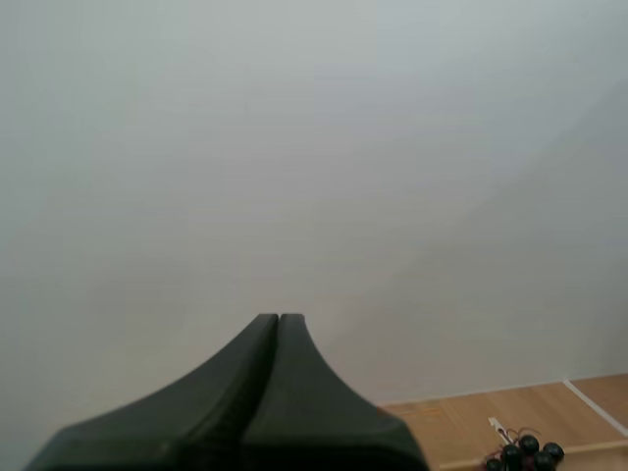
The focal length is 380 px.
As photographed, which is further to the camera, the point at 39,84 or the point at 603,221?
the point at 603,221

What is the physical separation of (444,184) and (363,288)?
0.189 m

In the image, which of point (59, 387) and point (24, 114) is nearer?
point (24, 114)

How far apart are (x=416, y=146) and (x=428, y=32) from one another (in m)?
0.143

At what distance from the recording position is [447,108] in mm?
511

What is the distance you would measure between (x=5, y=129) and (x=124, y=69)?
161mm

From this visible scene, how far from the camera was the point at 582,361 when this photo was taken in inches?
25.09

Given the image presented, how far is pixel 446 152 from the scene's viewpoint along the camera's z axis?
52.6 cm

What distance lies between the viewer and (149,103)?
46.9 cm

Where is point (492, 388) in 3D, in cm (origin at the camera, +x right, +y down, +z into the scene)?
(28.8, 26.3, 63.2)

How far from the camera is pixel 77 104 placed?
0.460 meters

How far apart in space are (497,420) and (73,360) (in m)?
0.629

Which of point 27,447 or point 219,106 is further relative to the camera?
point 27,447

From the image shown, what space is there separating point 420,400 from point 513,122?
17.76 inches

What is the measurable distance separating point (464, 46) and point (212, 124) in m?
0.341

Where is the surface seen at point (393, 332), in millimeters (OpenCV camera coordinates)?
(116, 157, 589)

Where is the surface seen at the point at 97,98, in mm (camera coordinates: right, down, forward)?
(-269, -160, 461)

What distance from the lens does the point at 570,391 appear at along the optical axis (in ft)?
2.015

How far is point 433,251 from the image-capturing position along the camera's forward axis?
1.841 feet

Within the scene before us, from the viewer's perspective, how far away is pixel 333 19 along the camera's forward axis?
470mm

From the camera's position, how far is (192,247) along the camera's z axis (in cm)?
52.3
